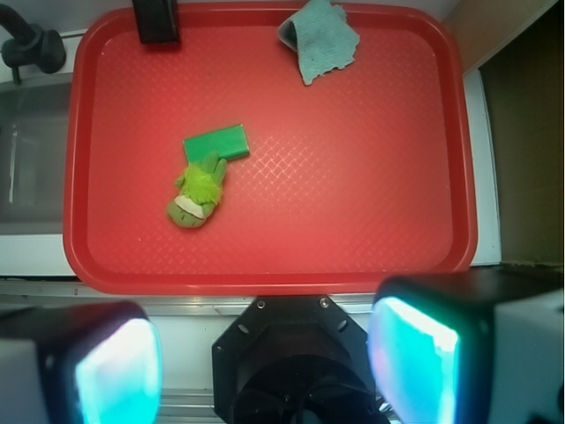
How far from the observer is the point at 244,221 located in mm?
290

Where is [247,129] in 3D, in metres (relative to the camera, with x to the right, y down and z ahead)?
(-0.021, -0.089, 0.298)

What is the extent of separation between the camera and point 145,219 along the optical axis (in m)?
0.288

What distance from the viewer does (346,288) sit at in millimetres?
277

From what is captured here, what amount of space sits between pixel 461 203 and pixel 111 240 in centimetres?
35.8

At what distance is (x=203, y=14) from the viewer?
296 millimetres

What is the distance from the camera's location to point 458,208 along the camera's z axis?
0.294 meters

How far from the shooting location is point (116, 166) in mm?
292

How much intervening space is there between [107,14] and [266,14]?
0.171 metres

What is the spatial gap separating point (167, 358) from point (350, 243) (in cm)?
21.5

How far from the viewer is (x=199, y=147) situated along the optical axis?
0.925ft

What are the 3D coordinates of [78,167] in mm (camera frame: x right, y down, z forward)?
(-190, -49, 281)

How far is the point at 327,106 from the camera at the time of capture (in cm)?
30.4

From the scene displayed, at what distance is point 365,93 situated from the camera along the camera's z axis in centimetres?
30.7

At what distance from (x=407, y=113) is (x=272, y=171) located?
16.0cm

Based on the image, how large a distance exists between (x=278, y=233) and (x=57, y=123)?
0.264 m

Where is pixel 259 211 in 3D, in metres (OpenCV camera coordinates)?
(-0.009, -0.005, 0.291)

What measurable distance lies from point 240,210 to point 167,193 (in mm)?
76
